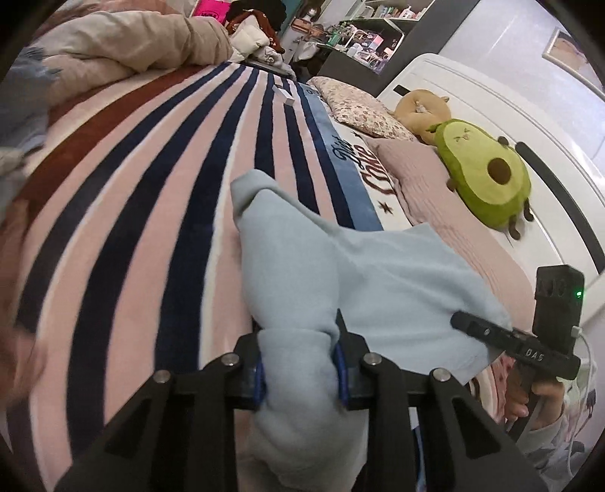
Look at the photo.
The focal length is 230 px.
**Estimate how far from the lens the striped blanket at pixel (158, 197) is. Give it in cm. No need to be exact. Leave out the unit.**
21

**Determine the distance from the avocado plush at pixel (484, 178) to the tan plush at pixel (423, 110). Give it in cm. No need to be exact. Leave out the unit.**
51

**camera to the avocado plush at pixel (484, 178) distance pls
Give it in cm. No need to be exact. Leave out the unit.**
47

